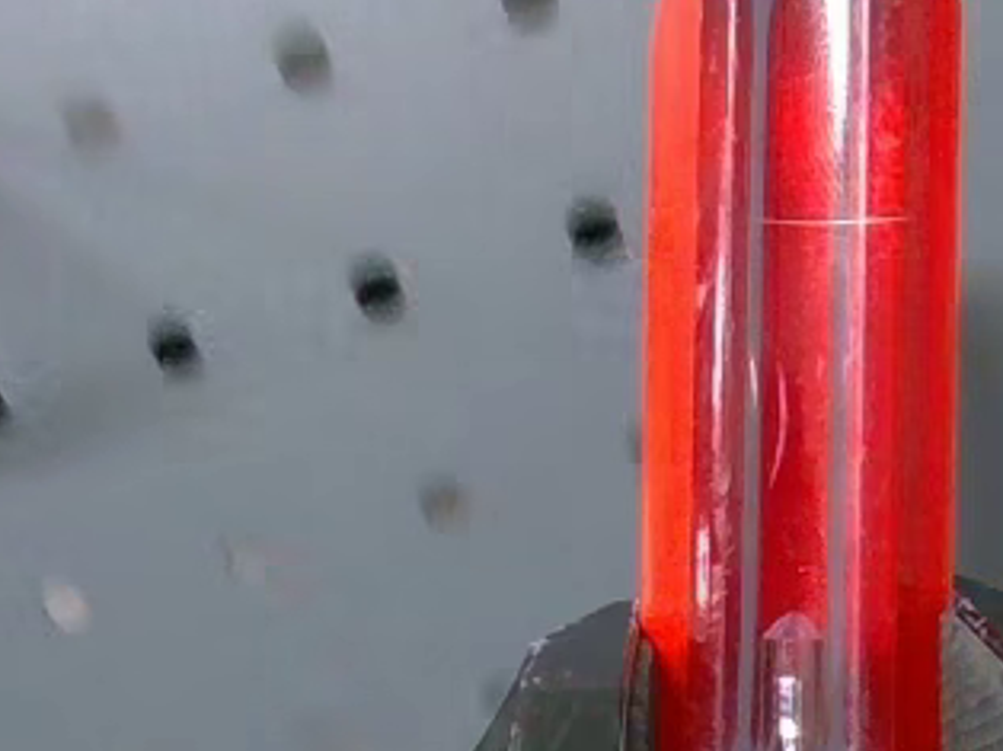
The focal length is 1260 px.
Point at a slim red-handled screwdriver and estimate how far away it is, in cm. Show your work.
Position in the image: (806, 36)
Edge pixels: (642, 590), (949, 595)
Size in the image = √((949 − 642)² + (595 − 590)²) = 307 px
Physical size ≈ 2.3 cm
Depth = focal length × physical size ÷ size in the image = 1260 × 2.3 ÷ 307 = 9.4 cm
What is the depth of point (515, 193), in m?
0.139
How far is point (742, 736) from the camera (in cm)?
9.2
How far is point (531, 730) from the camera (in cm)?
8.0
